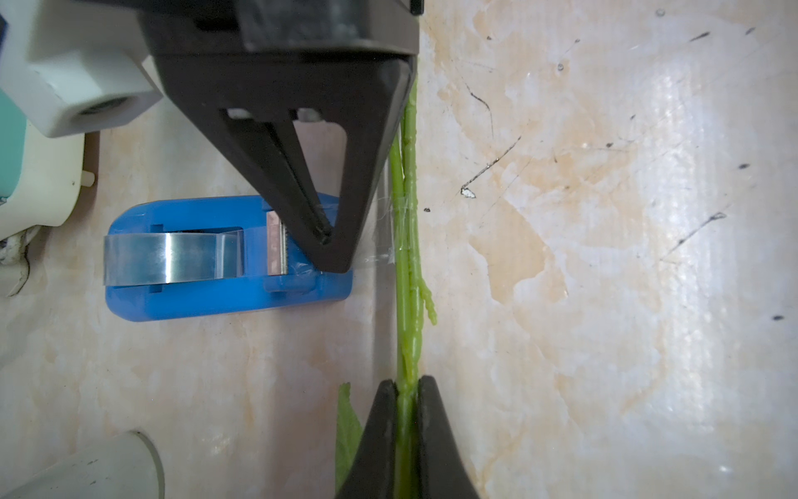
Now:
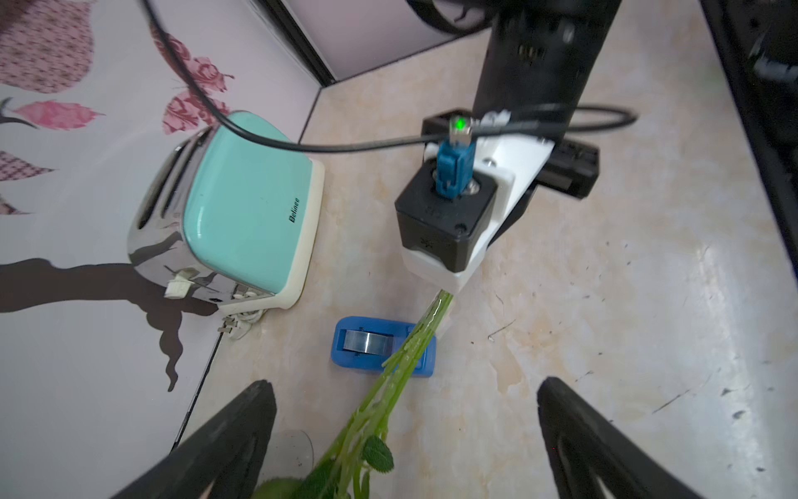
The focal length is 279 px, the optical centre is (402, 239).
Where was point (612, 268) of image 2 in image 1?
out of view
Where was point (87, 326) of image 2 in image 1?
out of view
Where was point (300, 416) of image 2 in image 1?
[130, 407]
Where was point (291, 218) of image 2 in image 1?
out of view
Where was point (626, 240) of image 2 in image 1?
out of view
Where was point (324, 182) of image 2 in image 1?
out of view
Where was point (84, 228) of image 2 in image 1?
out of view
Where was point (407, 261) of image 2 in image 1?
moved
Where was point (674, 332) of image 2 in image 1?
out of view
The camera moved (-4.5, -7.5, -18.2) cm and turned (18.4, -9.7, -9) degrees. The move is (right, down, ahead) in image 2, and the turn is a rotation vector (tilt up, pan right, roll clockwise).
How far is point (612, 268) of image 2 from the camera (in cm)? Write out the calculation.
In image 1: out of view, so can't triangulate
Depth by eye ≈ 28.5 cm
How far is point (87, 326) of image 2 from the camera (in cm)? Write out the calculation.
In image 1: out of view, so can't triangulate
Depth by eye ≈ 39.5 cm
